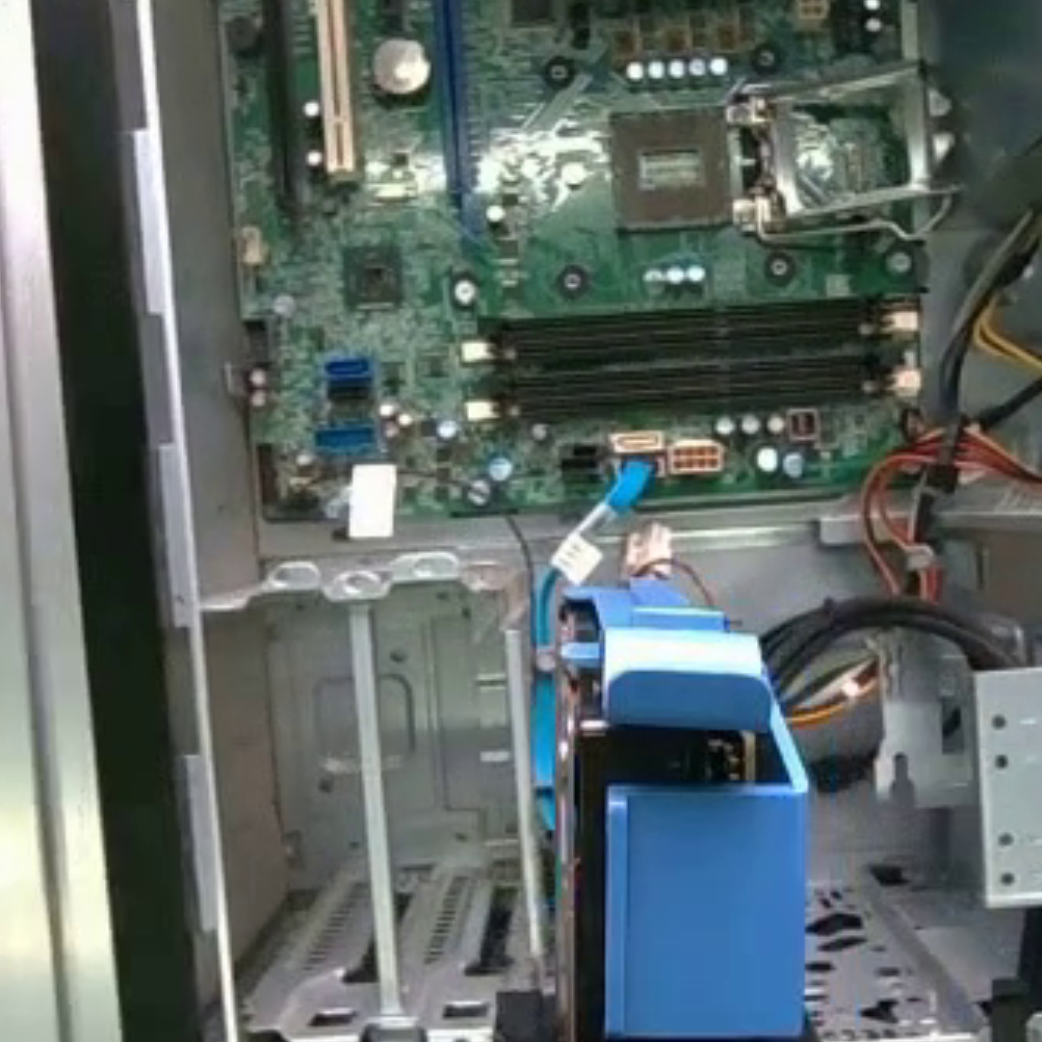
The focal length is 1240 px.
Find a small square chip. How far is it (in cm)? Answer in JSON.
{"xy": [675, 179], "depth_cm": 44.0}
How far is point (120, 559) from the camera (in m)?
0.292
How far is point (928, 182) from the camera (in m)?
0.418
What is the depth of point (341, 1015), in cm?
33.1
